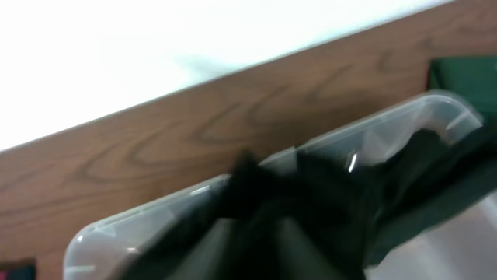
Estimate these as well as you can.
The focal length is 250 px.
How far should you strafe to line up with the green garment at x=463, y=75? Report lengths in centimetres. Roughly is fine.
Just about 30 centimetres right.
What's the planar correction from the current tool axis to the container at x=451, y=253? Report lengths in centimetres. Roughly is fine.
Shift 23 centimetres right and 16 centimetres down.
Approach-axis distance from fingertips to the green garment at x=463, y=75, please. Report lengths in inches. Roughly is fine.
11 inches or so.
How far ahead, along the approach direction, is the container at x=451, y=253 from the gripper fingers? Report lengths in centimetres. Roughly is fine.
About 12 centimetres.
